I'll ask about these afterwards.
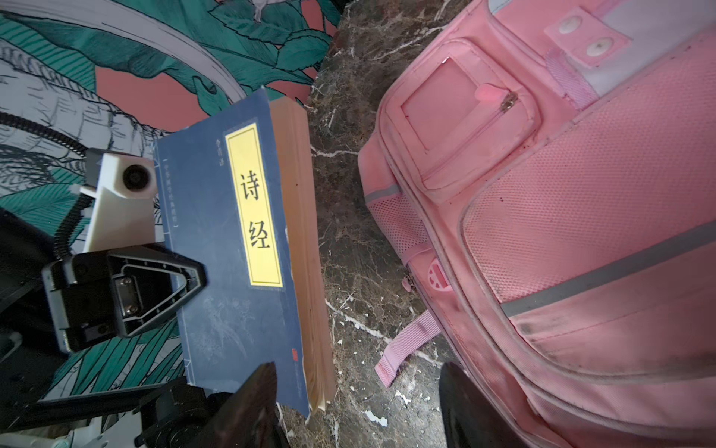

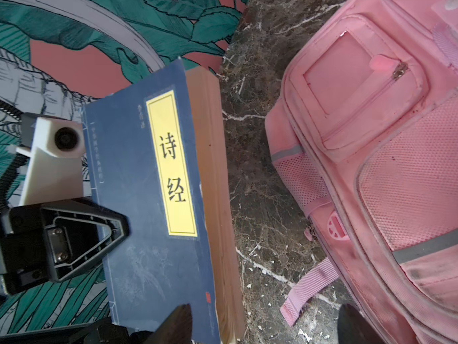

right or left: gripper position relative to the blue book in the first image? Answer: Right.
